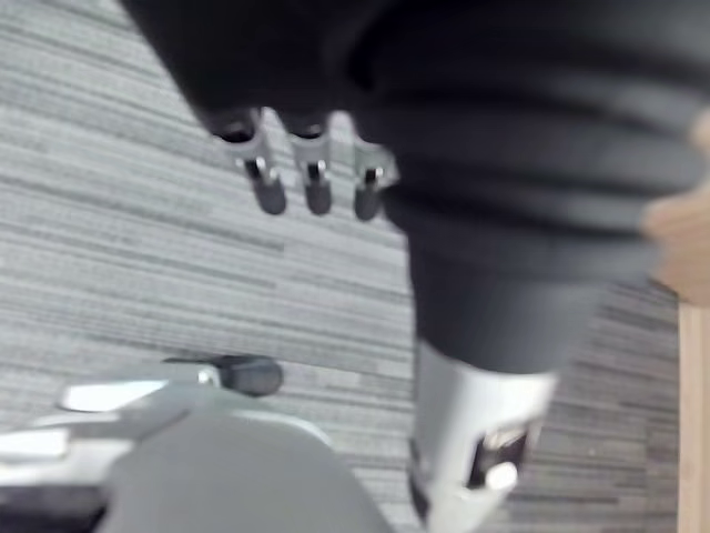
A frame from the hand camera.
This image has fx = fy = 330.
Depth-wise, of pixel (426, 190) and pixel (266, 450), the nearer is pixel (426, 190).
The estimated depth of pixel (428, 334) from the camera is 64 mm.
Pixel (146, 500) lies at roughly 53 mm from the camera.
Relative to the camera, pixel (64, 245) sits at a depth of 497 mm.
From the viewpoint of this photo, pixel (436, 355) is 65 mm away.
